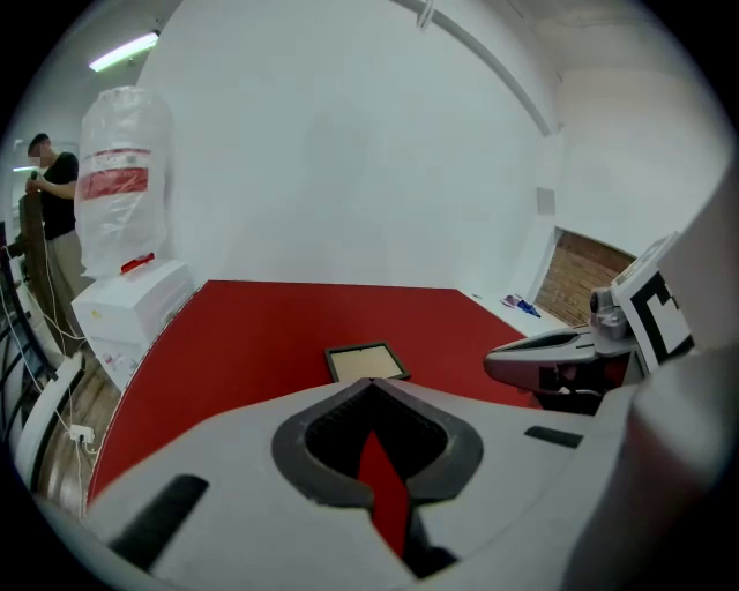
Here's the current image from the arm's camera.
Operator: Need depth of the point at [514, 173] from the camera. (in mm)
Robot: 693
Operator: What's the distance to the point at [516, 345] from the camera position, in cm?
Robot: 13.6
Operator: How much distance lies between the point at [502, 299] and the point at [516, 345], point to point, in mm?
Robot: 1081
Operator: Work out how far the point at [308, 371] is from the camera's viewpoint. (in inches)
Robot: 12.1
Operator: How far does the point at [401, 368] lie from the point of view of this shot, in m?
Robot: 0.349
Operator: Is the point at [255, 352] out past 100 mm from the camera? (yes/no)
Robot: Yes
